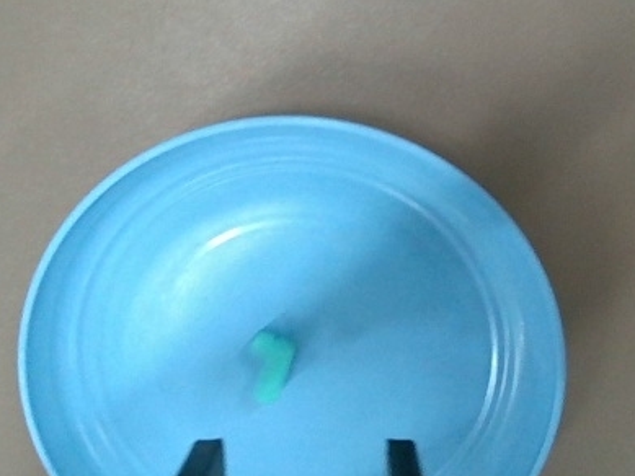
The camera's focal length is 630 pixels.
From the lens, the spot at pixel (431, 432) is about 25.4 centimeters away.
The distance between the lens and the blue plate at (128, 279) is 23.6 centimeters.
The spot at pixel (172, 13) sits 22.3 centimeters from the camera.
